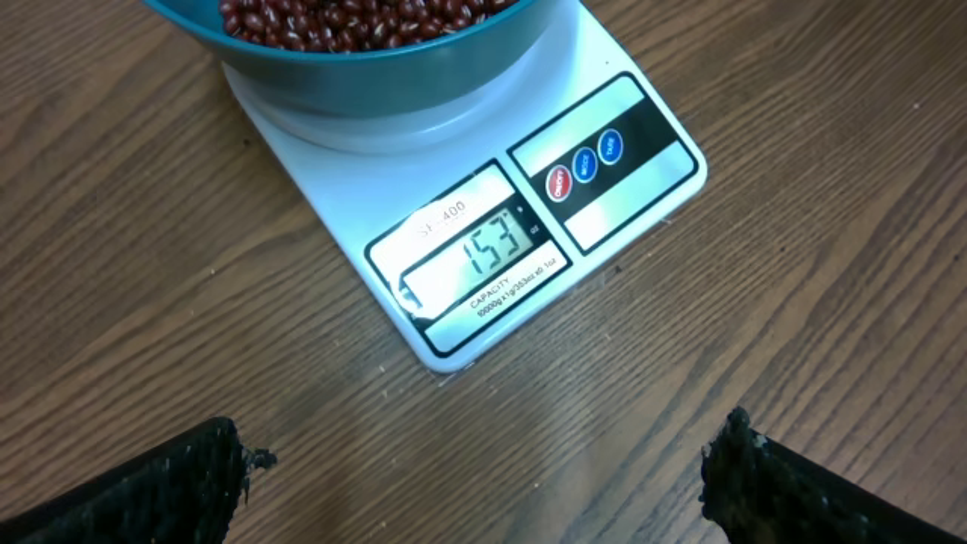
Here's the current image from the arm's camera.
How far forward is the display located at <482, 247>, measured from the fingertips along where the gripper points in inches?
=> approx. 4.6 in
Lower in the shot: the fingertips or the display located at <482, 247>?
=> the fingertips
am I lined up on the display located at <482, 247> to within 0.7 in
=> yes
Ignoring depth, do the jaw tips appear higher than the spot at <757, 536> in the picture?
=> yes
